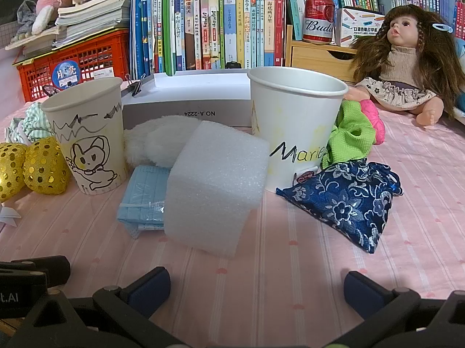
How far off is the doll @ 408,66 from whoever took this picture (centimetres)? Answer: 37.6 centimetres.
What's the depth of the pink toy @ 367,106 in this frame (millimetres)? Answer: 236 millimetres.
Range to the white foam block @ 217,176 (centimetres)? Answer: 13.3 centimetres.
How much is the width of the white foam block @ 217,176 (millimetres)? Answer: 47 millimetres.
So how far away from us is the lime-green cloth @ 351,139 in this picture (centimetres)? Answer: 21.2 centimetres.
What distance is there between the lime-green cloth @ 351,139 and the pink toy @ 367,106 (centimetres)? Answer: 5.6 centimetres.
